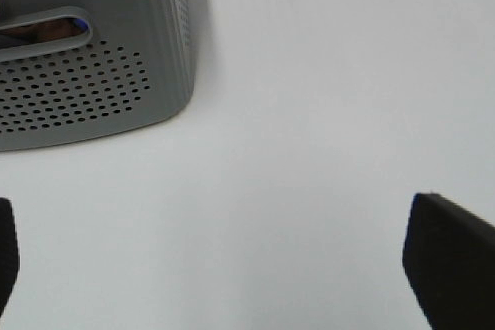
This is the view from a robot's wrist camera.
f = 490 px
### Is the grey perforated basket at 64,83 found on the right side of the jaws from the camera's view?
No

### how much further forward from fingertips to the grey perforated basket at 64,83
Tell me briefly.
Still 26.5 cm.

